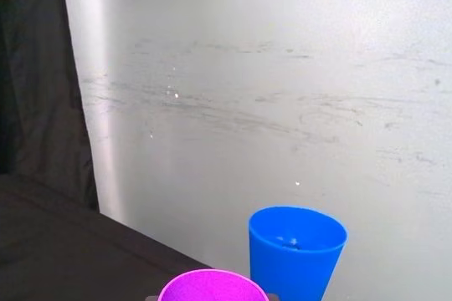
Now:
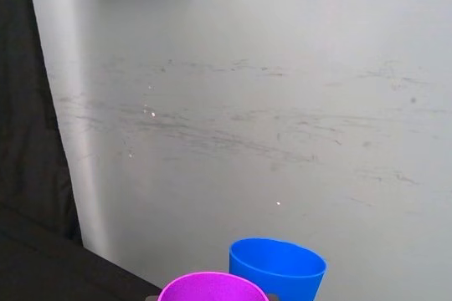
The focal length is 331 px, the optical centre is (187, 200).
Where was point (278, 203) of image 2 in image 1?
[297, 183]
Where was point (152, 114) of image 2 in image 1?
[175, 95]
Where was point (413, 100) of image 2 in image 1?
[437, 82]
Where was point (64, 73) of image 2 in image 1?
[89, 54]
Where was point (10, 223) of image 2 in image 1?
[39, 195]
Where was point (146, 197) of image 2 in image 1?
[166, 178]
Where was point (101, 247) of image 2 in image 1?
hidden
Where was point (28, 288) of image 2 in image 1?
[62, 251]
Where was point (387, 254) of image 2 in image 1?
[403, 234]
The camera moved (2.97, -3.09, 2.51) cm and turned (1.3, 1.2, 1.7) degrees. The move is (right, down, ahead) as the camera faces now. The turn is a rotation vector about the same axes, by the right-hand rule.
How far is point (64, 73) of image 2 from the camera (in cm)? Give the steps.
In image 1: (89, 54)
Lens distortion: small
With the camera's turn undone = (89, 54) rotated by (-1.3, -1.2, -1.7) degrees = (78, 65)
Shift in x = 78 − 64 = 14 px
Pixels from centre = 78 − 187 = -109 px
Depth = (focal length × move right − pixels from centre × move ahead) ÷ shift = (331 × 2.97 − (-109) × 2.51) ÷ 14 = (983.07 − (-273.59)) ÷ 14 = 1256.66 ÷ 14 = 89.8 cm
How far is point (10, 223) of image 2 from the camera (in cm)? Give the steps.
In image 1: (39, 195)
Lens distortion: small
With the camera's turn undone = (39, 195) rotated by (-1.3, -1.2, -1.7) degrees = (31, 207)
Shift in x = 31 − 10 = 21 px
Pixels from centre = 31 − 187 = -156 px
Depth = (focal length × move right − pixels from centre × move ahead) ÷ shift = (331 × 2.97 − (-156) × 2.51) ÷ 21 = (983.07 − (-391.56)) ÷ 21 = 1374.63 ÷ 21 = 65.5 cm
